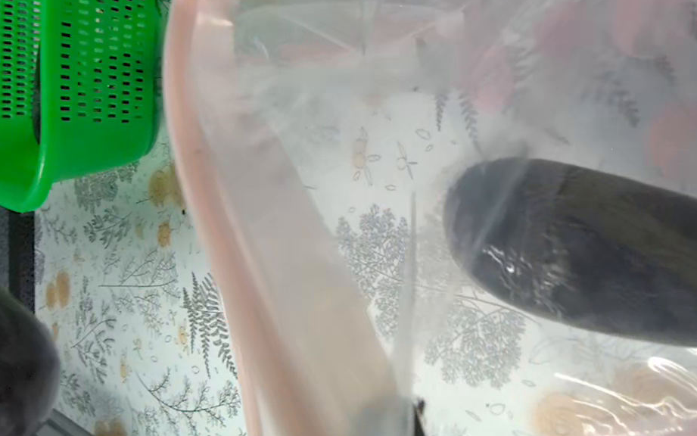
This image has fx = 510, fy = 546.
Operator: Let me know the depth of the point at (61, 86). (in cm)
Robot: 37.8
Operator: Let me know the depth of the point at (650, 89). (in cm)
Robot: 19.5
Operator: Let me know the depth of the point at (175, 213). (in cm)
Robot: 44.7
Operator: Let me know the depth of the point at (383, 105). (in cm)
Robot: 28.0
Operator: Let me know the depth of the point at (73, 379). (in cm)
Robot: 60.2
